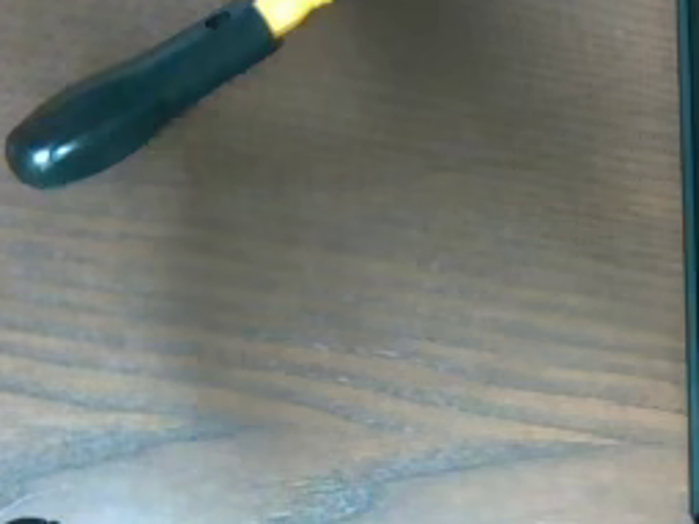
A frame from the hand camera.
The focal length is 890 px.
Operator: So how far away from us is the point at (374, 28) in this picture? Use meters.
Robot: 0.278 meters.
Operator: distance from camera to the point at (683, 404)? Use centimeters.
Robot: 27.1 centimeters.
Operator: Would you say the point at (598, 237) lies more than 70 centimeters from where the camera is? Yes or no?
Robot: No.
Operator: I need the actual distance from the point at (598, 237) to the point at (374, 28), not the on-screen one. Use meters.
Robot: 0.096 meters.
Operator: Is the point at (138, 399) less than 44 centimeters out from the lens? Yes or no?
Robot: Yes.
